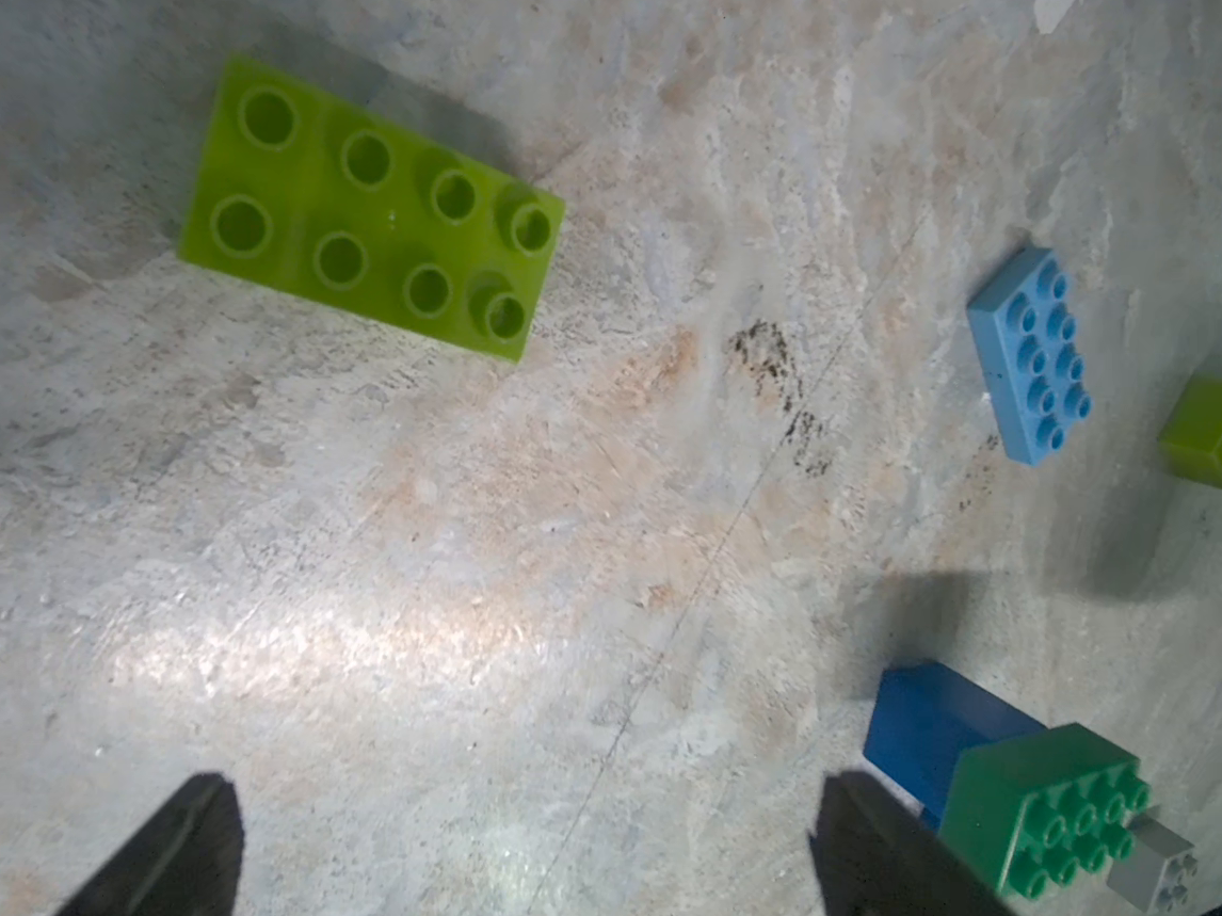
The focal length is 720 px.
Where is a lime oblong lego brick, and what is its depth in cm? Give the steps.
Pixel: (344, 211)
Endpoints: (202, 154), (550, 264)
Apparent size = √((550 - 202)² + (264 - 154)²) = 365 px
Physical size ≈ 6.4 cm
Distance from the camera = focal length × physical size / apparent size = 720 × 6.4 / 365 = 12.6 cm
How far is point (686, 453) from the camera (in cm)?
19.2
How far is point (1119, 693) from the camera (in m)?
0.336
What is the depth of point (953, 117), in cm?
20.9
